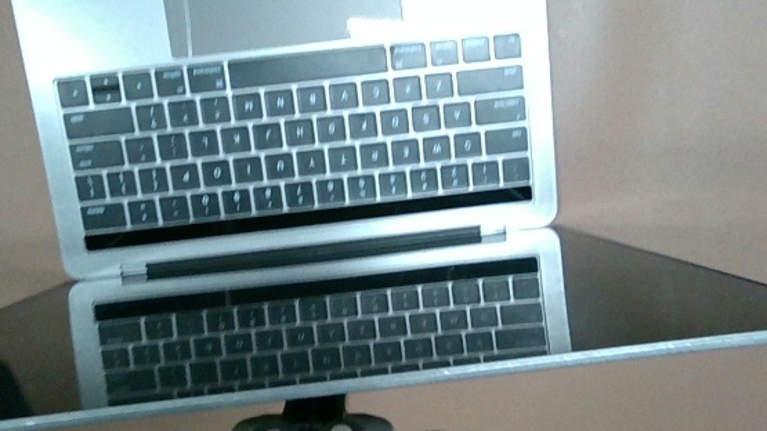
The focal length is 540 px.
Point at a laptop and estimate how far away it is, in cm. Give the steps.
Pixel: (290, 82)
Edges: (44, 158), (550, 109)
Size in the image = sqrt((550 - 44)^2 + (158 - 109)^2) = 508 px
Real size ≈ 30.3 cm
Distance from the camera = focal length * real size / size in the image = 540 * 30.3 / 508 = 32.2 cm
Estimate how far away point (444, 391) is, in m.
0.350
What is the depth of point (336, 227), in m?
0.326
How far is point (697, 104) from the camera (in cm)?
33.1
